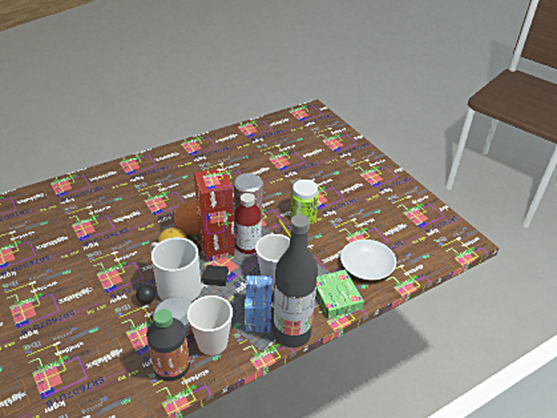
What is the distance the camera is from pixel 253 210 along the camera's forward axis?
1.230 meters

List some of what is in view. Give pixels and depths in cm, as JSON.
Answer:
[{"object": "bottle", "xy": [295, 288], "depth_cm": 99.3}, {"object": "box", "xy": [214, 213], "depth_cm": 118.9}, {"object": "mug", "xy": [177, 278], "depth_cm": 113.0}]

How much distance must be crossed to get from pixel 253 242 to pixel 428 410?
94.4cm

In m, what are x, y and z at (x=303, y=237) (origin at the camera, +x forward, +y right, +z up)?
(0.947, 0.042, -0.048)

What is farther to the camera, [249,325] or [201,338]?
[249,325]

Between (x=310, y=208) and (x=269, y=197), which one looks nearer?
(x=310, y=208)

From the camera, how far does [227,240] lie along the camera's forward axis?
1.250 meters

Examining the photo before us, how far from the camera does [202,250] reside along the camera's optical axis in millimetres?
1301

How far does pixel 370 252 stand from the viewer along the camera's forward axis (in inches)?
51.35

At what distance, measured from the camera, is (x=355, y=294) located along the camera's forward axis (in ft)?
3.869

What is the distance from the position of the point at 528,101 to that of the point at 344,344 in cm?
128.2

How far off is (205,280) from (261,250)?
0.438 ft

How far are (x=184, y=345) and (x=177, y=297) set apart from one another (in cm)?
16.0

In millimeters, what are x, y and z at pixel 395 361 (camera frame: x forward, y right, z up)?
(1940, 402, -523)

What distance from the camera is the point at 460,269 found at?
1.292 metres

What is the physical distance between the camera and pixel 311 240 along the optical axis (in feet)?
4.388

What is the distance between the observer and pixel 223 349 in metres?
1.101
